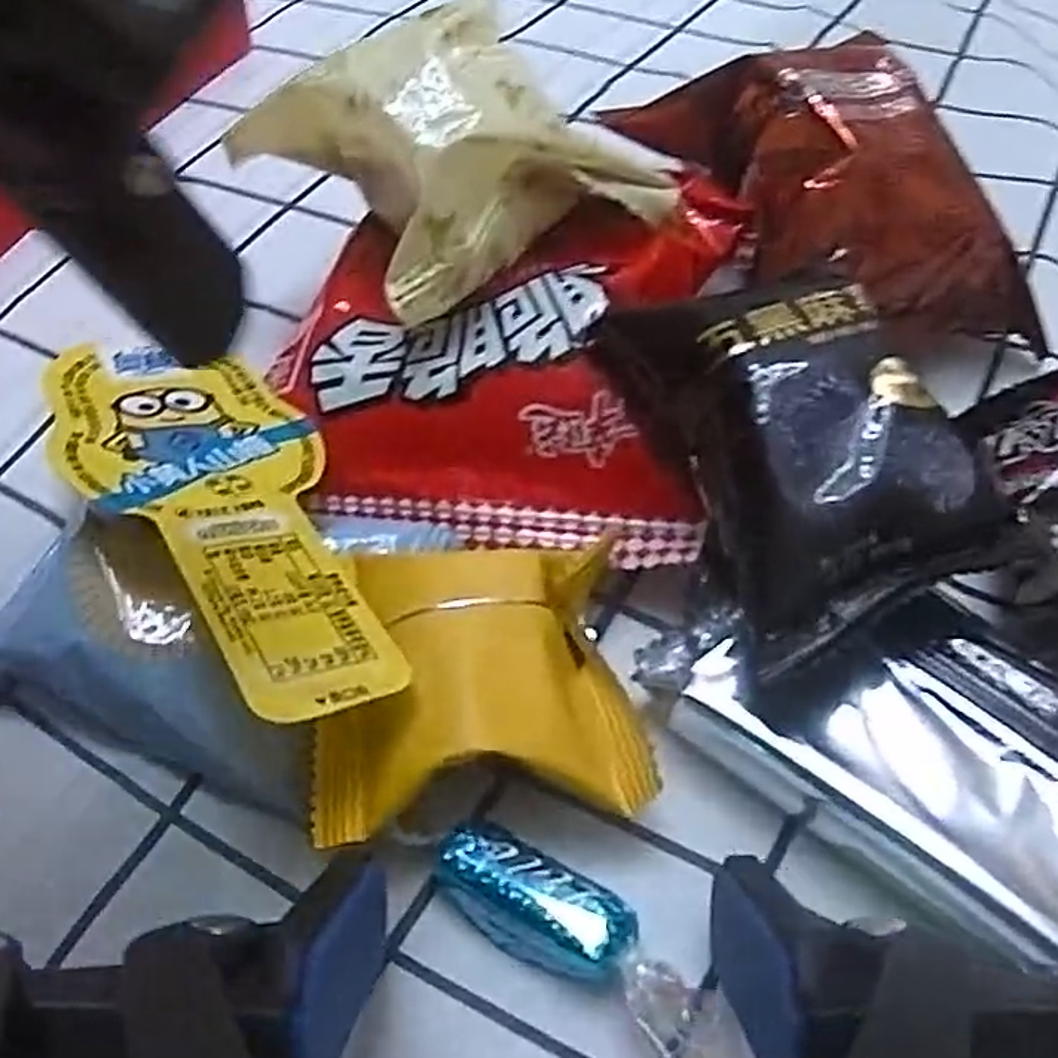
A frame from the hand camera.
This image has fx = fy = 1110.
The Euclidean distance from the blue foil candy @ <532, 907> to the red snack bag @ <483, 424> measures 9cm.
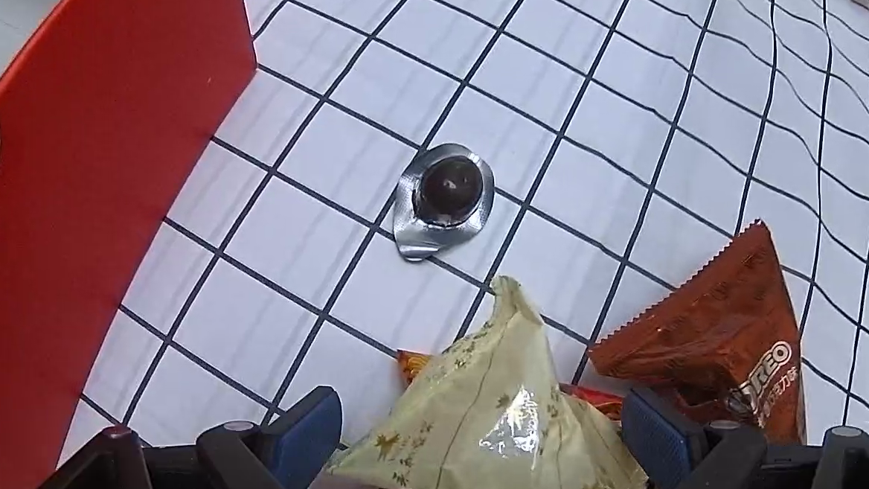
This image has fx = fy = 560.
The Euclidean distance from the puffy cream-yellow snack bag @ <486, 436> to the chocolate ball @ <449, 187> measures 11cm.
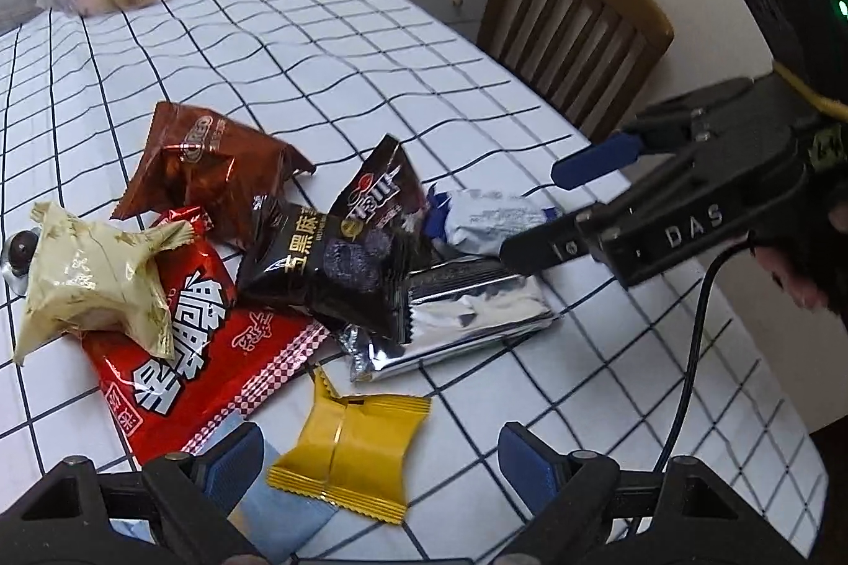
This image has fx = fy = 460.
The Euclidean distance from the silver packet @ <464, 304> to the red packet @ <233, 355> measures 11cm.
